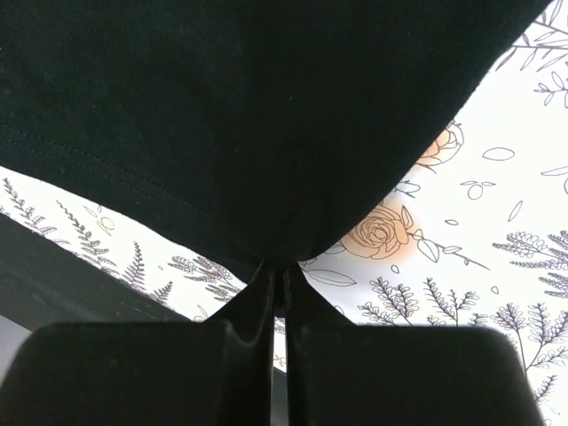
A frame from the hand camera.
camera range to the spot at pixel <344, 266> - 14.5 centimeters
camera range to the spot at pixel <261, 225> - 14.0 centimeters
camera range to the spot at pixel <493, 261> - 12.5 centimeters
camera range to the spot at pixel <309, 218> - 13.2 centimeters
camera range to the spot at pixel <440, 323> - 14.9 centimeters
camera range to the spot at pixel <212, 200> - 14.1 centimeters
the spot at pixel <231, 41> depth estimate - 10.2 centimeters
